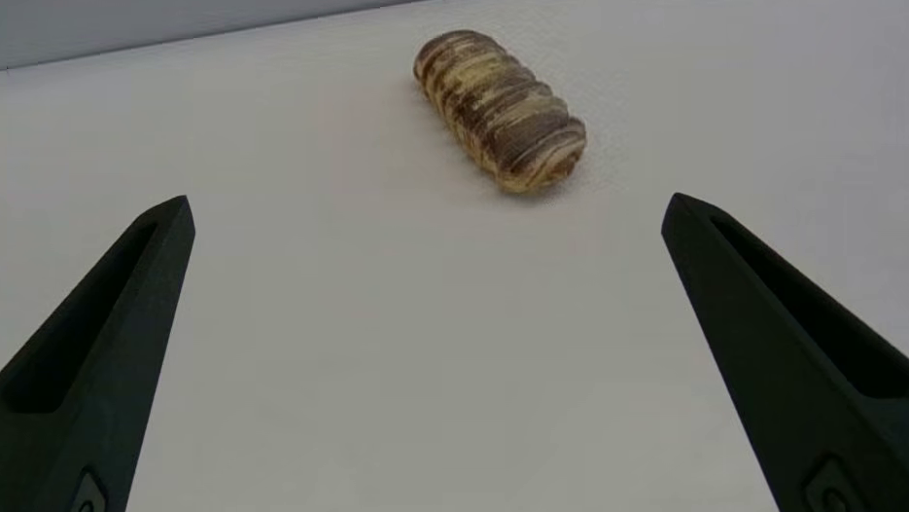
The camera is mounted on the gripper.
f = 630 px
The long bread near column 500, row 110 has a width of 67 millimetres.
